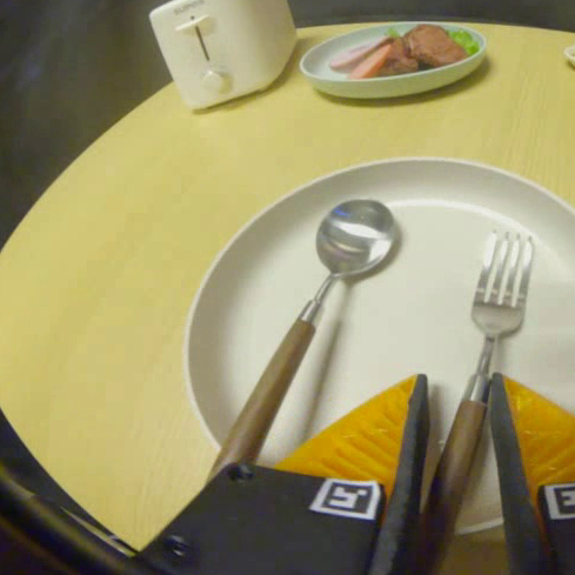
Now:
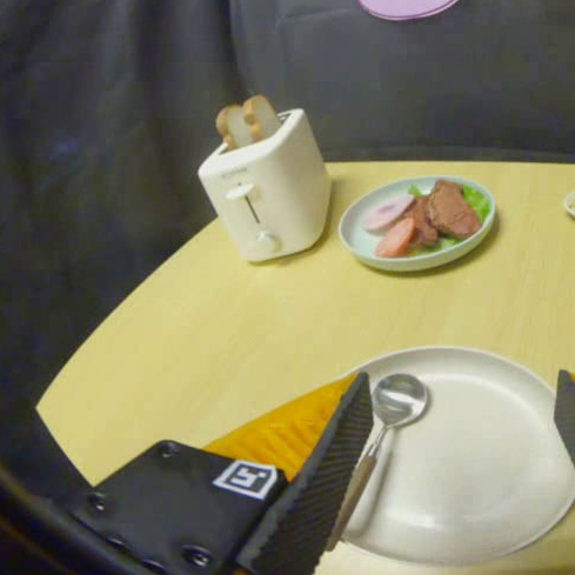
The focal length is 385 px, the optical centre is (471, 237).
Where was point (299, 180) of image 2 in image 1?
[261, 17]
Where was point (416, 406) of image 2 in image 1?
[380, 244]
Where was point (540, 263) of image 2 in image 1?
[539, 102]
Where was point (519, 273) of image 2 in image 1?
[514, 108]
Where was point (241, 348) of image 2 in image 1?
[166, 199]
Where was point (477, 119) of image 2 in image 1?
out of view
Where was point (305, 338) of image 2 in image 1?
[242, 177]
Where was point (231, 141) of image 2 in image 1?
out of view
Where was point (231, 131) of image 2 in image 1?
out of view
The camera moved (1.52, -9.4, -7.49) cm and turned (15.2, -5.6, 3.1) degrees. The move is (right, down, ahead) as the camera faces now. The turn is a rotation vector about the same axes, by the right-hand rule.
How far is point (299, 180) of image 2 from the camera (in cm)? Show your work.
Same point in image 1: (261, 17)
Lens distortion: too large to triangulate
Estimated depth ≈ 48.7 cm
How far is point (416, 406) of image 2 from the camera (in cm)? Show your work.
Same point in image 1: (380, 244)
Lens distortion: too large to triangulate
Estimated depth ≈ 27.6 cm
